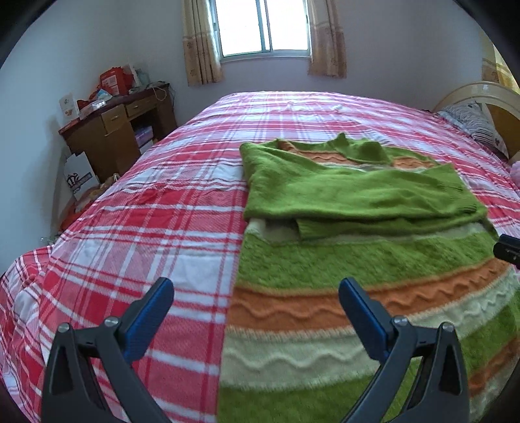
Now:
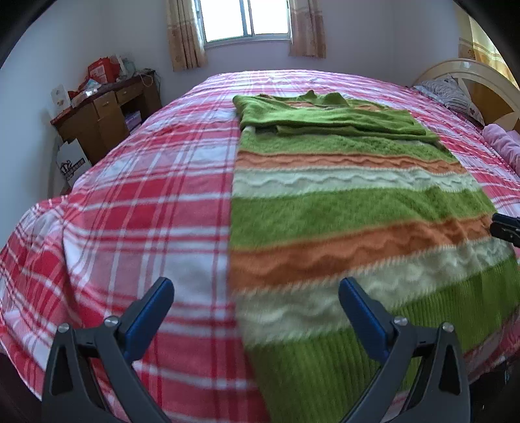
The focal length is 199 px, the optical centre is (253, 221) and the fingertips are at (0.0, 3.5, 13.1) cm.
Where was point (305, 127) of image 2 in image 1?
[340, 223]
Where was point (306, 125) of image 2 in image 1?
[341, 219]
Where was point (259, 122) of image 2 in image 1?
[272, 212]
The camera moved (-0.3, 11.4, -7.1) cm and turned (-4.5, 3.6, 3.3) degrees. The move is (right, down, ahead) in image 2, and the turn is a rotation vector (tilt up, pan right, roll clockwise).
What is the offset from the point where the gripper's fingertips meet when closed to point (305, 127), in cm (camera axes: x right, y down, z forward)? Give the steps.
Match in image 1: (340, 223)
Lens distortion: too large to triangulate
Estimated depth ≈ 24.5 cm
Right of the camera ≈ 7.1 cm
Down from the camera ≈ -12.9 cm
Offset = (right, down, depth) - fingertips = (7.1, -12.9, 24.5) - (0.0, 3.5, 13.1) = (7.1, -16.4, 11.4) cm
Would the fingertips close on that exact spot? no
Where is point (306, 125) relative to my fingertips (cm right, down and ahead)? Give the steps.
Match in image 1: (341, 219)
Lens distortion: too large to triangulate
Estimated depth ≈ 25.1 cm
Right of the camera ≈ 7.4 cm
Down from the camera ≈ -13.6 cm
Offset = (right, down, depth) - fingertips = (7.4, -13.6, 25.1) - (0.0, 3.5, 13.1) = (7.4, -17.1, 12.0) cm
Would the fingertips close on that exact spot? no
